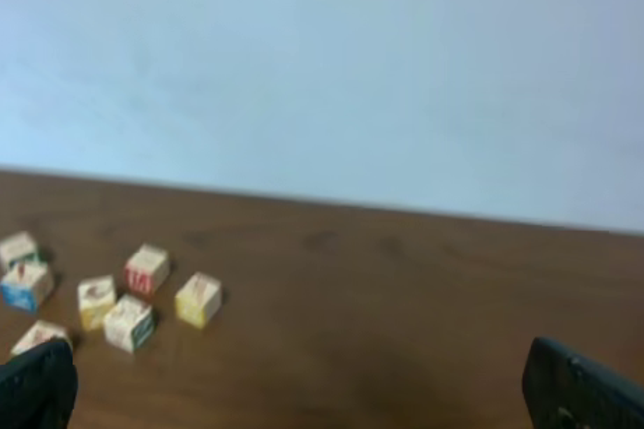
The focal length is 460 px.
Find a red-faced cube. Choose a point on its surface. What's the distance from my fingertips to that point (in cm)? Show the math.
Where the fingertips would meet: pixel (291, 378), depth ≈ 9.5 cm
Red-faced cube: pixel (148, 263), depth ≈ 44.8 cm
Forward = object depth − fingertip depth = 44.8 − 9.5 = 35.3 cm
Right of the fingertips ≈ -14.1 cm
Down from the fingertips ≈ 1.6 cm
Straight-line distance = √(forward² + right² + down²) = √(35.3² + (-14.1)² + 1.6²) = 38.0 cm
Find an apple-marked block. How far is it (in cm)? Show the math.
Pixel: (27, 282)
Opposite edges: (11, 305), (41, 264)
Size in the image = √((41 − 11)² + (305 − 264)²) = 51 px
Actual size ≈ 4.5 cm
Depth = focal length × actual size / size in the image = 460 × 4.5 / 51 = 40.6 cm
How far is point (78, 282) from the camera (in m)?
0.46
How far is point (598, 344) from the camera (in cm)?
45.5
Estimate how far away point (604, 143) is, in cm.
54.7
